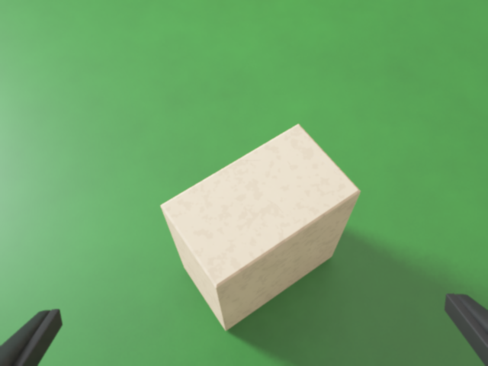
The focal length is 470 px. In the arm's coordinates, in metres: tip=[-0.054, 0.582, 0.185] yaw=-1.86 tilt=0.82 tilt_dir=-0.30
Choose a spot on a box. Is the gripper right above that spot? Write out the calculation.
Box: at (261, 223)
Spot straight below the gripper: below the picture
Gap right in the picture ≈ 0.005 m
Gap up in the picture ≈ 0.042 m
Picture right, in the arm's axes = (cos(yaw), sin(yaw)) = (cos(-1.86), sin(-1.86)) = (-0.285, -0.958)
Picture up, in the arm's axes = (-sin(yaw), cos(yaw)) = (0.958, -0.285)
Move = gap right × picture right + gap up × picture up = 0.005 × (-0.285, -0.958) + 0.042 × (0.958, -0.285) = (0.039, -0.017) m
Goal = tip + move = (-0.054, 0.582) + (0.039, -0.017) = (-0.015, 0.565) m
Distance to move = √(0.039² + (-0.017)²) = 0.043 m
Lined up (within 0.02 m)? 0.043 ≥ 0.02, so no
